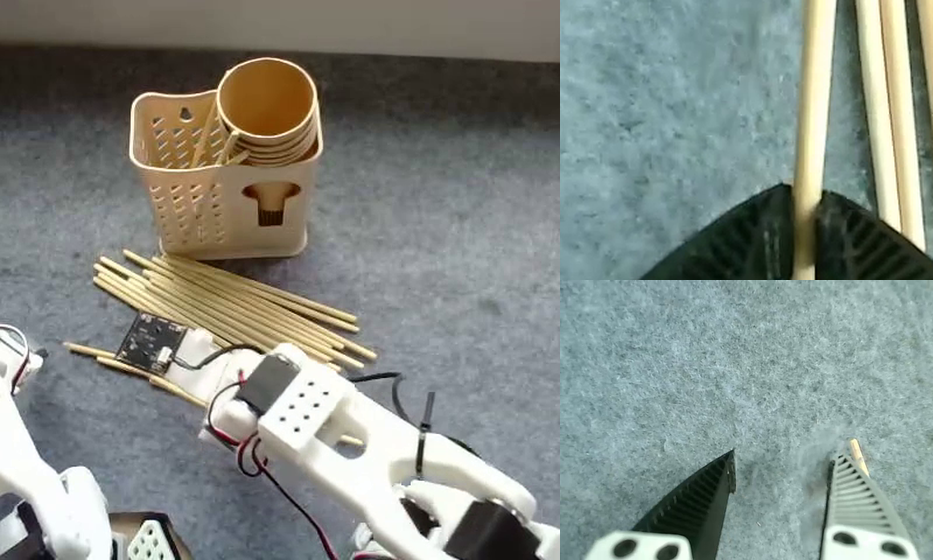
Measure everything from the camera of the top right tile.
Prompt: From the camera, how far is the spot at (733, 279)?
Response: I'd estimate 0.102 m.

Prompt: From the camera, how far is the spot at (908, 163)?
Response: I'd estimate 0.149 m.

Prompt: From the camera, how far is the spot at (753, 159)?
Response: I'd estimate 0.158 m.

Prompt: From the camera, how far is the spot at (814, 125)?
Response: I'd estimate 0.121 m.

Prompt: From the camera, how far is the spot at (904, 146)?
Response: I'd estimate 0.148 m.

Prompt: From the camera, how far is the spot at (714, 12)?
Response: I'd estimate 0.148 m.

